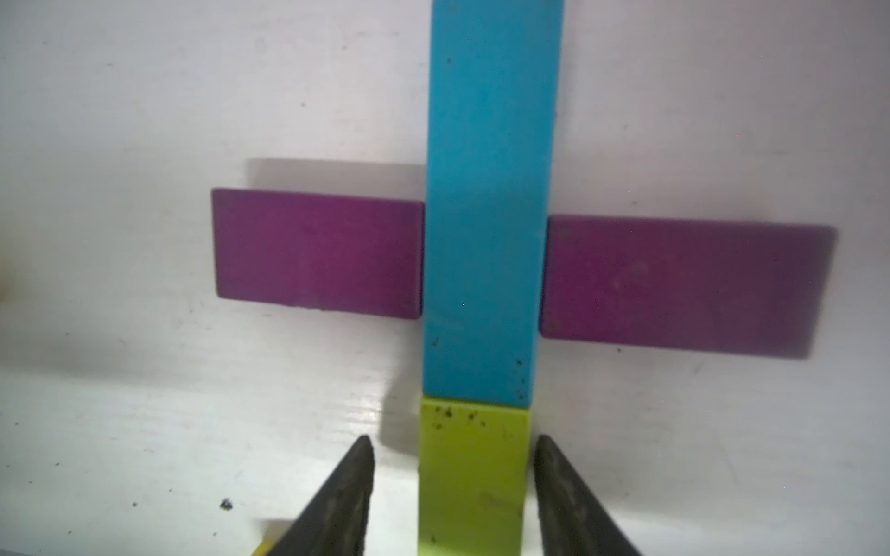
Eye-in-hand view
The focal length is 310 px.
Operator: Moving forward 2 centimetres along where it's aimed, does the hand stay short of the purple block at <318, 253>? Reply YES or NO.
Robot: NO
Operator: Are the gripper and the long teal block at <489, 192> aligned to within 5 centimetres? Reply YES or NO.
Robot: NO
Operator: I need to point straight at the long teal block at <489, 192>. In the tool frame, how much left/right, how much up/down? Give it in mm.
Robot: It's 9 millimetres right and 73 millimetres up.
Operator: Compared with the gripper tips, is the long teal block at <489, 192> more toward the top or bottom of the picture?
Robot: The long teal block at <489, 192> is closer to the top edge than the gripper tips.
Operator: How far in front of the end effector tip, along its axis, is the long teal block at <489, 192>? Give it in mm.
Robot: 6 millimetres or so.
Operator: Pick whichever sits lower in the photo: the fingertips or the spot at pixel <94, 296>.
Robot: In the photo, the fingertips appear lower than the spot at pixel <94, 296>.
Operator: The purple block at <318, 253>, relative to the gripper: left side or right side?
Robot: For the purple block at <318, 253>, it's left.
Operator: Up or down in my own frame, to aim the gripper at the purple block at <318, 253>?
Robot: Move the gripper up.
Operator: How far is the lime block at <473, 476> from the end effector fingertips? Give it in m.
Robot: Looks like 0.02 metres.
